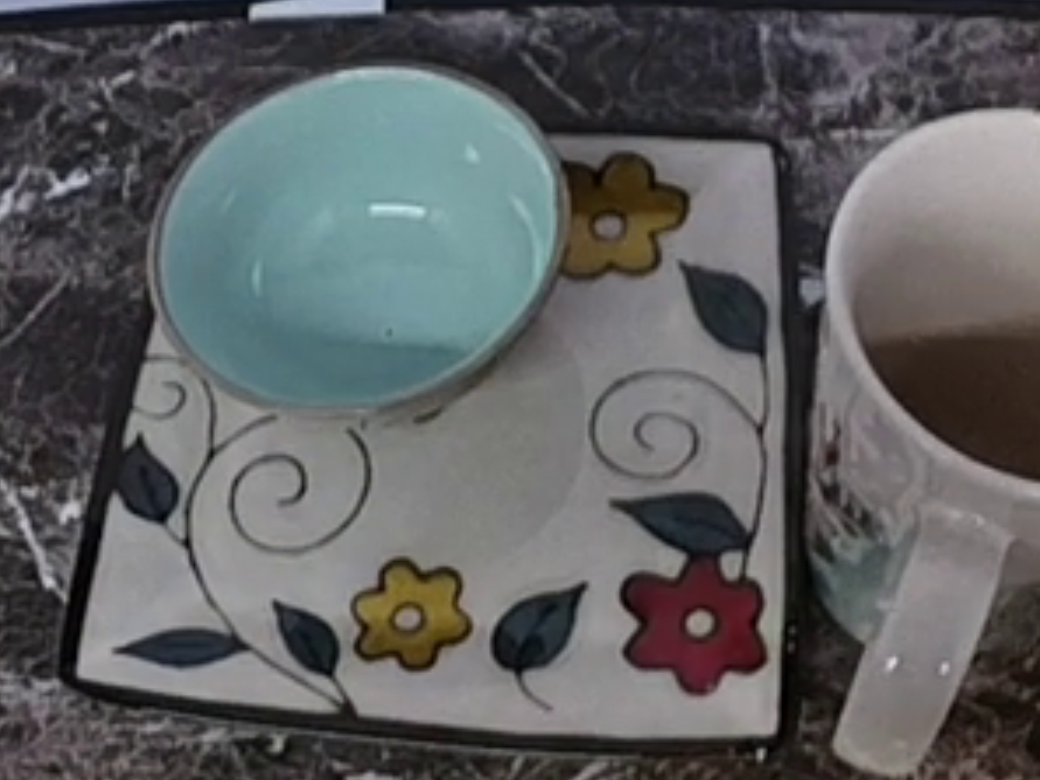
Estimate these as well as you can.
(1) From this view, does the pale green bowl at pixel (x=355, y=239) appear wider than 8 inches? True or false?
Solution: False.
(2) Moving the cream mug at pixel (x=1031, y=358) horizontally to reach the square floral plate at pixel (x=491, y=585): right or left?
Solution: Left.
(3) For the cream mug at pixel (x=1031, y=358) to end up at the pale green bowl at pixel (x=355, y=239), does it shift right or left?
Solution: Left.
(4) Which is it in the photo: is the cream mug at pixel (x=1031, y=358) up or down from the square floral plate at pixel (x=491, y=585)?
Solution: Up.
(5) On the screen, to get to the square floral plate at pixel (x=491, y=585), which vertical direction does the pale green bowl at pixel (x=355, y=239) need to take?
Solution: Down.
